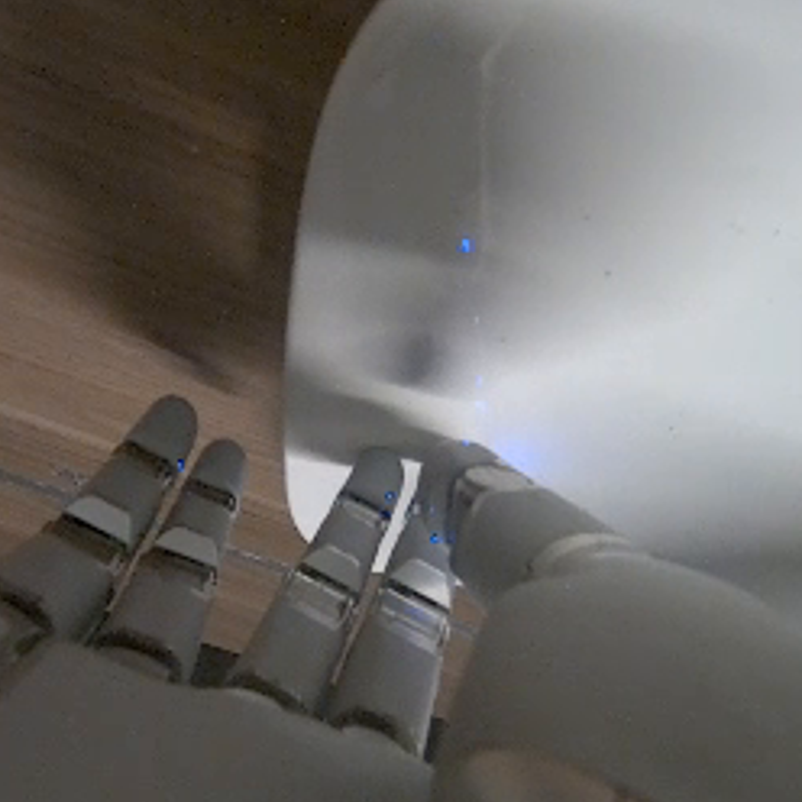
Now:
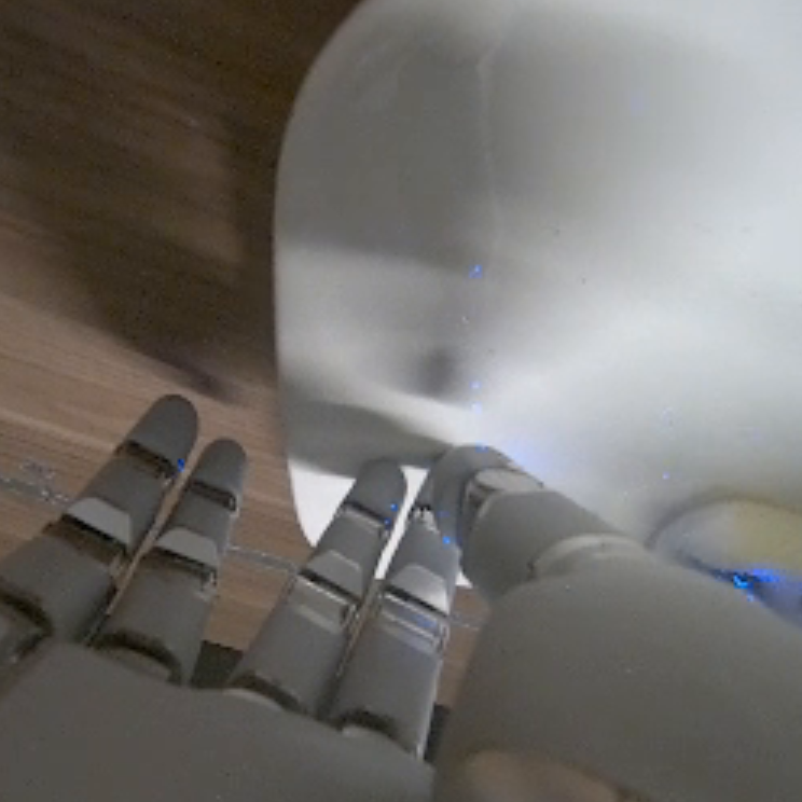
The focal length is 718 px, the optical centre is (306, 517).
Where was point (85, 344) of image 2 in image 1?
[106, 353]
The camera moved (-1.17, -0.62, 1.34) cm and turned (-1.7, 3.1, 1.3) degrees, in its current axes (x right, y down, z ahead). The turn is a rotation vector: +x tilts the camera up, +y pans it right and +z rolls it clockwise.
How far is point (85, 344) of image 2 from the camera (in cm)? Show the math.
Match in image 1: (106, 353)
Lens distortion: small, but non-square pixels can throw off triangulation
Estimated depth ~ 19.1 cm
